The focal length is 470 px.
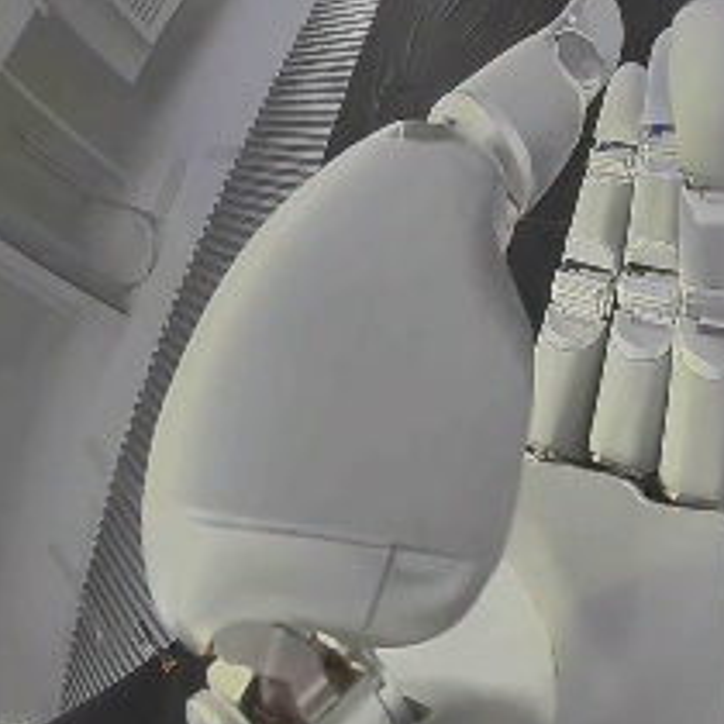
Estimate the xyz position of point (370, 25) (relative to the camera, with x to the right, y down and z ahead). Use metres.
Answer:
(-0.007, -0.778, 1.231)

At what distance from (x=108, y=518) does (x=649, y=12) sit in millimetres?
1939

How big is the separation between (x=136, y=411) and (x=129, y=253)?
47.6 cm

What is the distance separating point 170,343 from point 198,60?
0.901m

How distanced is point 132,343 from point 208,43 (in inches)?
38.04

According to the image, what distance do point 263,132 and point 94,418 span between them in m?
1.040

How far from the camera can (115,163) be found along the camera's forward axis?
165.8 centimetres

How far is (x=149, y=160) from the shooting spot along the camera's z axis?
1694mm

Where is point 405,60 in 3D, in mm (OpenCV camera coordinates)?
(90, -609, 1085)

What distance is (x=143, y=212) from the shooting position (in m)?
1.713

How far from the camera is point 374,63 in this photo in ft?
3.797

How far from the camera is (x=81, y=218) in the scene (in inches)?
64.68

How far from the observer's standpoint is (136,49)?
63.26 inches

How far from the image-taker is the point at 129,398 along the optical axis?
1.678 metres

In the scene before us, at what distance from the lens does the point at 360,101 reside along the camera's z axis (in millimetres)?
1151

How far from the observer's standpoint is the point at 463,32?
97.9cm

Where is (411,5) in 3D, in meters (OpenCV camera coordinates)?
(0.107, -0.780, 1.128)
